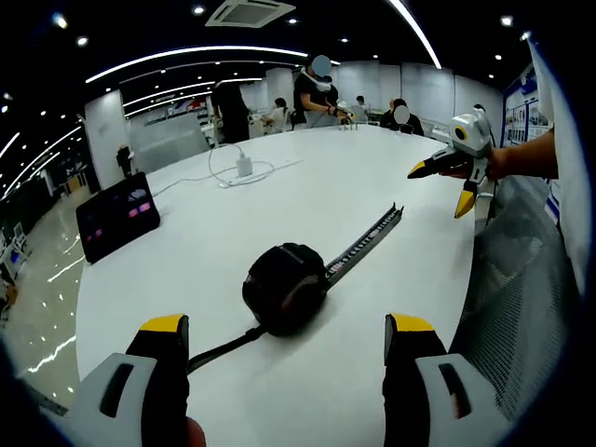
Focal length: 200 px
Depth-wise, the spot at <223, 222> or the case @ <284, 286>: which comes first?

case @ <284, 286>

